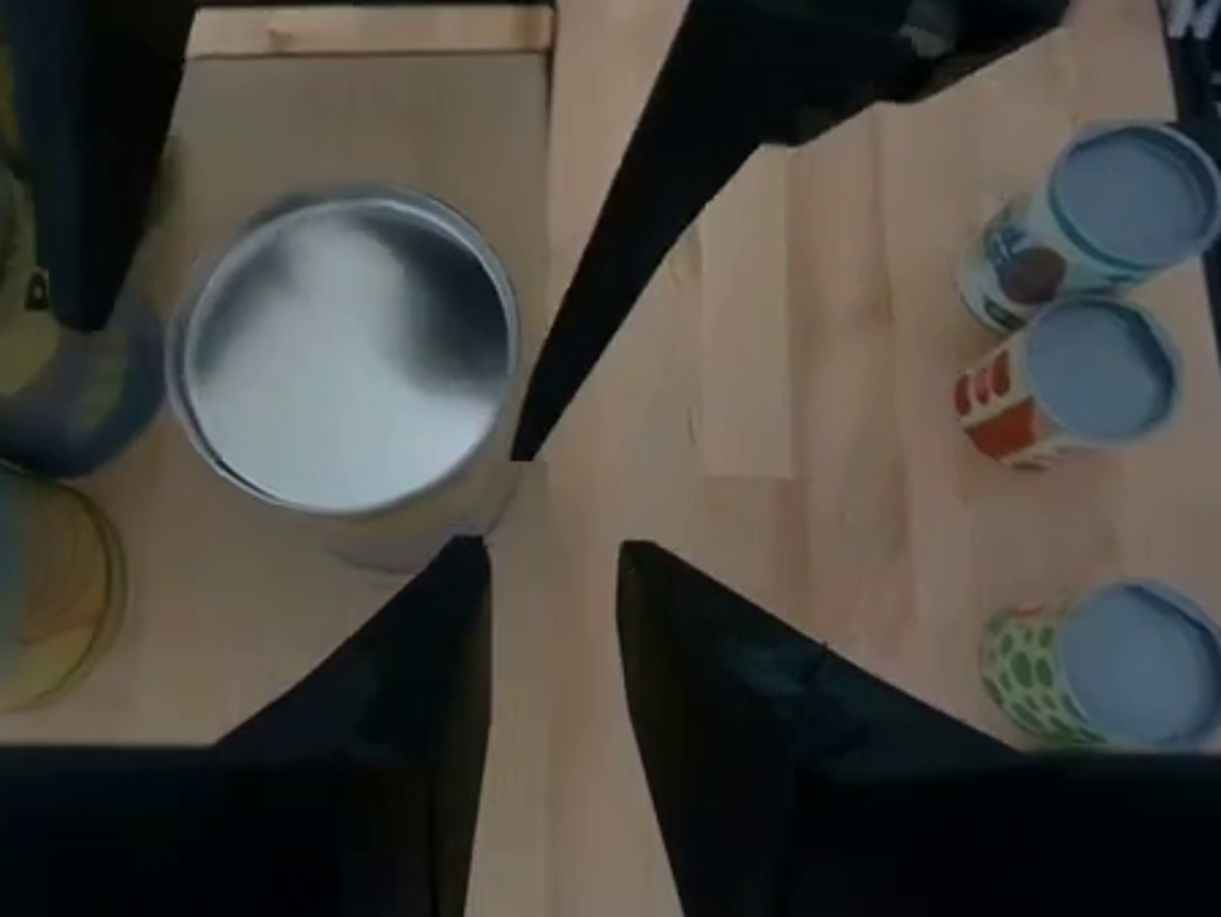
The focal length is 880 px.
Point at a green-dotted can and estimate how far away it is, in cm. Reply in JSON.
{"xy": [1108, 660], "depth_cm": 32.9}
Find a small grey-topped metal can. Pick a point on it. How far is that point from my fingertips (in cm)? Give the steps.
Where the fingertips would meet: at (570, 589), depth ≈ 11.0 cm
Small grey-topped metal can: at (1124, 212), depth ≈ 34.3 cm
Ahead = object depth - fingertip depth = 34.3 - 11.0 = 23.3 cm
Right of the fingertips ≈ 24.1 cm
Down from the fingertips ≈ -10.7 cm
Distance = √(ahead² + right² + down²) = √(23.3² + 24.1² + (-10.7)²) = 35.2 cm
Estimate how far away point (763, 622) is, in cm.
8.2
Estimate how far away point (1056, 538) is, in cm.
39.0
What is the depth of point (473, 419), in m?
0.164
